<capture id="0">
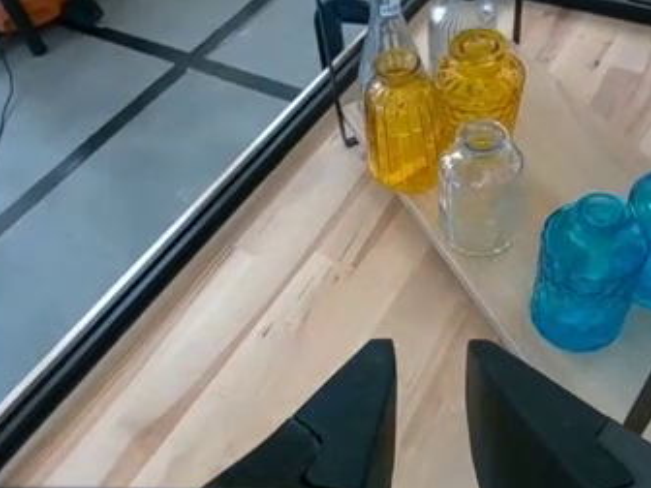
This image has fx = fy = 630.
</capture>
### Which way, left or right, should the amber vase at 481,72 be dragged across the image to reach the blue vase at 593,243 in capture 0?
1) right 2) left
1

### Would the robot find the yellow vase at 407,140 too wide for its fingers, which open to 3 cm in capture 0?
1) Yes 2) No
1

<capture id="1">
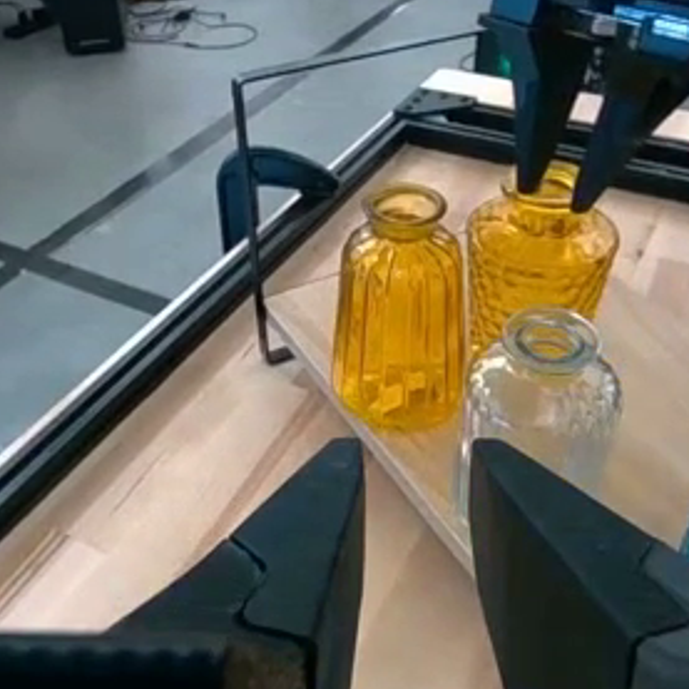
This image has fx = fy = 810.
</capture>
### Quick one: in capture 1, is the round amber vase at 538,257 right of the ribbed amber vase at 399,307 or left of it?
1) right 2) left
1

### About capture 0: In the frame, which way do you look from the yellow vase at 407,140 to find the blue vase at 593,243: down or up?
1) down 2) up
1

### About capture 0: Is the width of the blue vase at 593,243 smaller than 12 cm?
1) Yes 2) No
1

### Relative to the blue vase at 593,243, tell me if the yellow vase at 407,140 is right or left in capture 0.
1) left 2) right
1

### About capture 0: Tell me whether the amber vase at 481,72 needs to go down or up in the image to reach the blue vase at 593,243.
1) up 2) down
2

